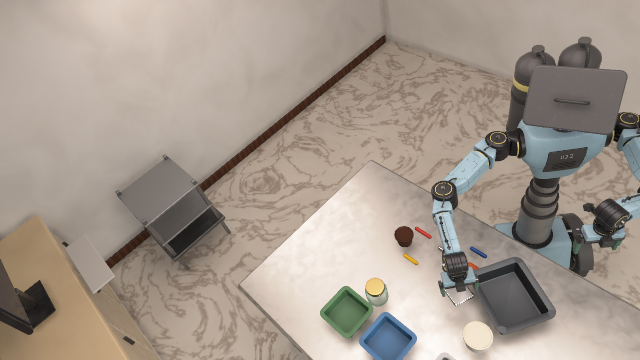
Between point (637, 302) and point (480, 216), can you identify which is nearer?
point (637, 302)

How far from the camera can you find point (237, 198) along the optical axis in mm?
3424

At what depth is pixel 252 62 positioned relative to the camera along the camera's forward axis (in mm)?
3340

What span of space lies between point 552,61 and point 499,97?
6.455 ft

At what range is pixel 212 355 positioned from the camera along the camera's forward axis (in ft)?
8.681

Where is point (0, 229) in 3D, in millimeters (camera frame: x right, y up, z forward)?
(-1920, -297, 2612)

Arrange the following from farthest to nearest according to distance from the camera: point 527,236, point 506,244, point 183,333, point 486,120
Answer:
point 486,120 → point 183,333 → point 527,236 → point 506,244

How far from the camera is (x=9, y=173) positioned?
2507 mm

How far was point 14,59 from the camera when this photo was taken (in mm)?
2276

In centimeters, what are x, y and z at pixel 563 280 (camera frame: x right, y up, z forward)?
(94.9, -39.2, 169.4)

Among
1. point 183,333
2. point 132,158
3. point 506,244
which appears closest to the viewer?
point 506,244

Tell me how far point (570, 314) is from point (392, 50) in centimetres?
313.7

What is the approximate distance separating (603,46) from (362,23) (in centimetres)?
194.4

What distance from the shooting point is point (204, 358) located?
264.5 centimetres

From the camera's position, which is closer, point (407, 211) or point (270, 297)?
point (270, 297)

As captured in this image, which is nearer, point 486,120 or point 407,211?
point 407,211

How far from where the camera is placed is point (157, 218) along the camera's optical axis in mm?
2681

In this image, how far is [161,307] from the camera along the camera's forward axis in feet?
9.657

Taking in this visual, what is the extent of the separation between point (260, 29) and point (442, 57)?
171.7 centimetres

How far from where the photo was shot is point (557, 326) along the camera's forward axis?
5.230ft

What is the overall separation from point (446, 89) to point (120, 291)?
3.001m

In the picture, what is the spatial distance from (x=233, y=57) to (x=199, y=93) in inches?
14.47

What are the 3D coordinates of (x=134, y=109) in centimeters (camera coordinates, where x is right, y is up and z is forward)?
(-121.8, 46.3, 285.5)
